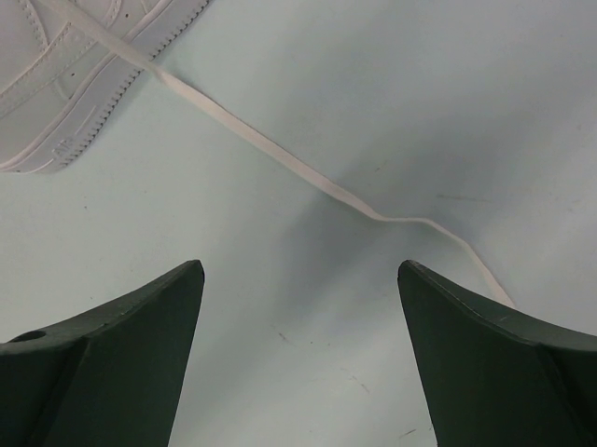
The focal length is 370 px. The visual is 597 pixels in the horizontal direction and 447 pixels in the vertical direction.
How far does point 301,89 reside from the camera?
0.225 m

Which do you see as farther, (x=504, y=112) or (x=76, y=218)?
(x=76, y=218)

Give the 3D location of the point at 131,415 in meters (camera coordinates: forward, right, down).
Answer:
(0.089, -0.042, 0.047)

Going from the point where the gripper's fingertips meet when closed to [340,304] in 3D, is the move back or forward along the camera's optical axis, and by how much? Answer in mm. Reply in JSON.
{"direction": "forward", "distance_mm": 89}

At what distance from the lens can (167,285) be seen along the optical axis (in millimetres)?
113

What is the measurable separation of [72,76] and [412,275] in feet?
0.656

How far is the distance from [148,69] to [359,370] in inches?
9.43

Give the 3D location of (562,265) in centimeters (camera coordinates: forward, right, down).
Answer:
(21.7, 15.6, 2.4)

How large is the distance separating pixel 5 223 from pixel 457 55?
0.328 meters

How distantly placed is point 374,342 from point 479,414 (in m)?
0.159

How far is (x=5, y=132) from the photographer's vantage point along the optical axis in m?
0.189

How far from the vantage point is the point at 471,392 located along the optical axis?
0.286 feet

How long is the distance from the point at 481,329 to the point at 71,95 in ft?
0.756

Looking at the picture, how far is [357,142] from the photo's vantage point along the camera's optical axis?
0.735 feet

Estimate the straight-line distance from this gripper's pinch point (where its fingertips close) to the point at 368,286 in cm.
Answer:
9.8

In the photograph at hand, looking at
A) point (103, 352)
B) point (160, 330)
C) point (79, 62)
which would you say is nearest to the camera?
point (103, 352)

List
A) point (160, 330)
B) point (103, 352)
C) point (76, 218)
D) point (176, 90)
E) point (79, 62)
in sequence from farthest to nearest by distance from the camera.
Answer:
point (76, 218) → point (176, 90) → point (79, 62) → point (160, 330) → point (103, 352)

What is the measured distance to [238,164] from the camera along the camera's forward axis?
23.6cm

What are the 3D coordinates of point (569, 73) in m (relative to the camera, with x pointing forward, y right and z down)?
(0.204, 0.151, -0.087)

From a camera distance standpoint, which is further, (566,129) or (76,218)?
(76,218)

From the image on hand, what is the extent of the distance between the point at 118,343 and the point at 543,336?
9.1 centimetres

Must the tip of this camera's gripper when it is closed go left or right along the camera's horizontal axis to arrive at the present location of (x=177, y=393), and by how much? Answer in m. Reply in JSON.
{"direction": "left", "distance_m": 0.040}

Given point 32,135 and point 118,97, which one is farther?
point 118,97

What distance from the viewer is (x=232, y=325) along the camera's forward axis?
0.821ft

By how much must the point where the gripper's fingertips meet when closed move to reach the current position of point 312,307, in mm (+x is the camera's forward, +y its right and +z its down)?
(92, 7, 37)

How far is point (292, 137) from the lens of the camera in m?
0.229

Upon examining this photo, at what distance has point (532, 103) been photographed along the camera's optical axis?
20.8cm
